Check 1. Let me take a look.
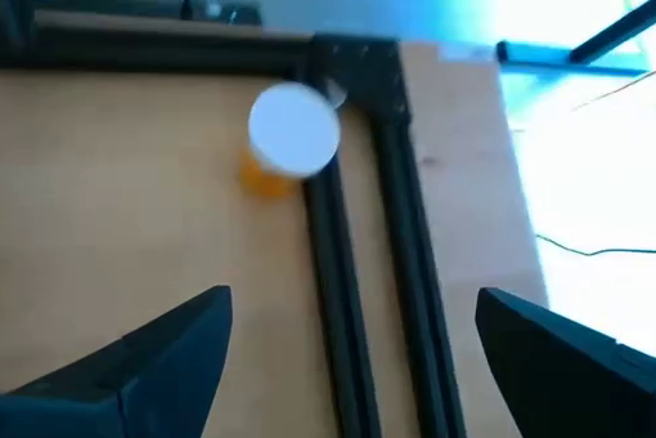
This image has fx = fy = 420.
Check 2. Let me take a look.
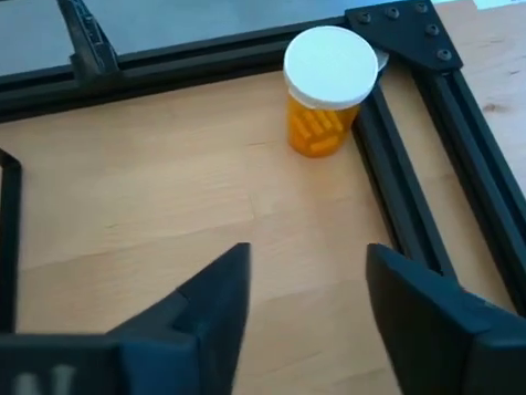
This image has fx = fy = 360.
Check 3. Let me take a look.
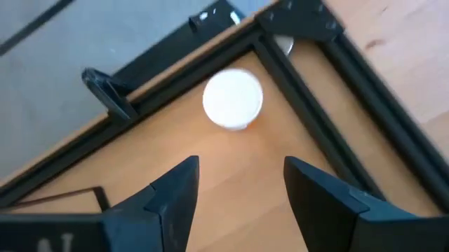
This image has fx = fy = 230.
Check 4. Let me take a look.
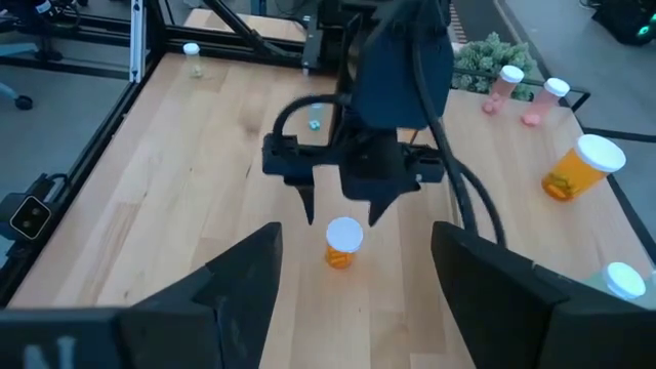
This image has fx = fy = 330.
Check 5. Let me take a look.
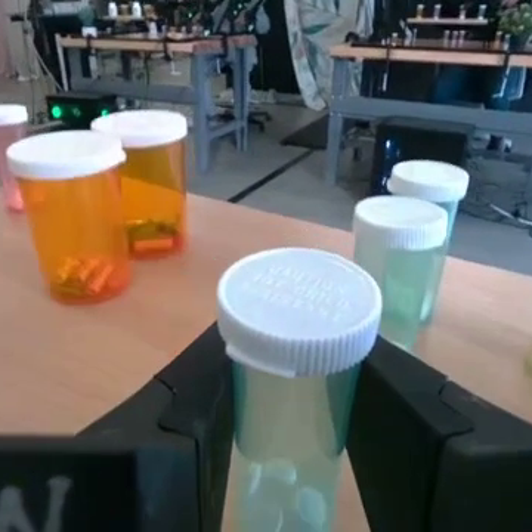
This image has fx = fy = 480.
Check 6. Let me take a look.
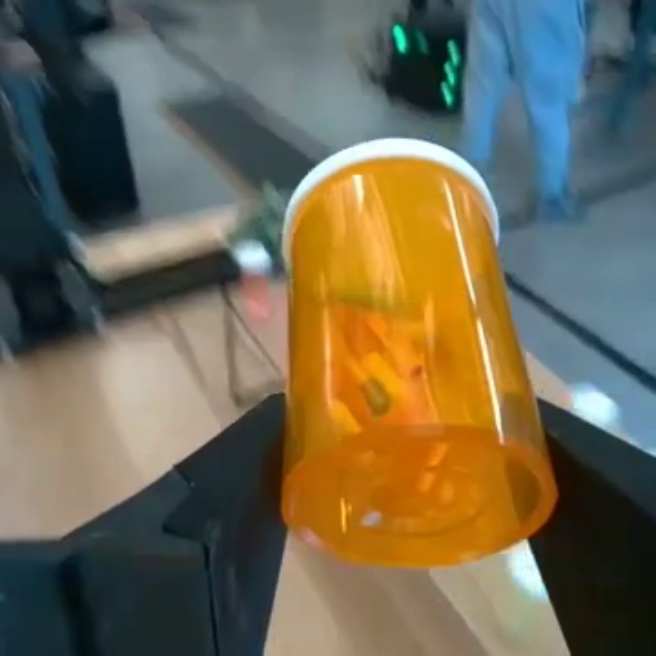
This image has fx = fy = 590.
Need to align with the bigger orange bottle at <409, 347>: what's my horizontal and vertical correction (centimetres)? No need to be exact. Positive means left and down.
[0, -2]
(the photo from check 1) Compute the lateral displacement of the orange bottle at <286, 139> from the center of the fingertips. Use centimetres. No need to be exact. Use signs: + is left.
3
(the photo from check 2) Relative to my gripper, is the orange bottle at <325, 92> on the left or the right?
right
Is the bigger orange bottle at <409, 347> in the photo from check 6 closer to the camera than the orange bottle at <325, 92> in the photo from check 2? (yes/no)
yes
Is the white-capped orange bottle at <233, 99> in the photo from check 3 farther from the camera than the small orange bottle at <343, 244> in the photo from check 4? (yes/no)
no
